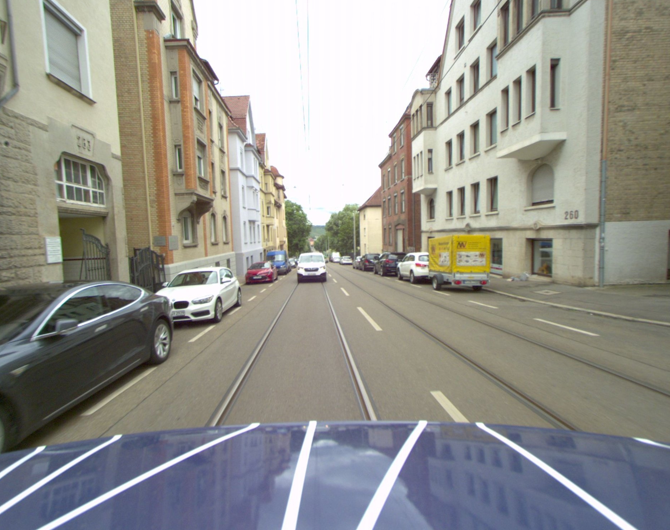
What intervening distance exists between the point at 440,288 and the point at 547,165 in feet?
19.8

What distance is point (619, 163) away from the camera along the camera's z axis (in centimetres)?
1100

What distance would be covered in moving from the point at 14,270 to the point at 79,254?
3666 mm

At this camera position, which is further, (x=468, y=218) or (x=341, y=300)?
(x=468, y=218)

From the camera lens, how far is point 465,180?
19.3 meters

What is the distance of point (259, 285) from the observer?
20543mm

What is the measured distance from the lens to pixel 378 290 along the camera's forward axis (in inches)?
585

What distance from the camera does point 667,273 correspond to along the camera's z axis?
37.7 ft

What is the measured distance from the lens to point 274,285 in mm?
19743

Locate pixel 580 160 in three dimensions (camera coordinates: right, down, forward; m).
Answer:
(7.97, -3.44, 11.22)

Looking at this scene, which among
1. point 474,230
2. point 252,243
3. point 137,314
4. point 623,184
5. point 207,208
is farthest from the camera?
point 252,243

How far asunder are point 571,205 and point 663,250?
305 centimetres

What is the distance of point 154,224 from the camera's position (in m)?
12.9

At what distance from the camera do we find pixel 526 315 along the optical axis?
8677 mm

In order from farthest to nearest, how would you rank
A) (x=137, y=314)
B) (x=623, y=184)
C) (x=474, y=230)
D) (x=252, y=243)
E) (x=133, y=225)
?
1. (x=252, y=243)
2. (x=474, y=230)
3. (x=133, y=225)
4. (x=623, y=184)
5. (x=137, y=314)

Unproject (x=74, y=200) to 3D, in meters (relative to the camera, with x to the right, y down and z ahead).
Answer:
(-7.42, -1.84, 8.71)

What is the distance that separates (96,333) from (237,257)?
24.6 meters

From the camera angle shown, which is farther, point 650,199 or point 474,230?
point 474,230

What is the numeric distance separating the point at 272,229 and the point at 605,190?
4227 centimetres

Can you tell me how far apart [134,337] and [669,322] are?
396 inches

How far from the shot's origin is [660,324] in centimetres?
721

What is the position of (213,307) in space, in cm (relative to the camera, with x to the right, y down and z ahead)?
(-302, 104, 781)
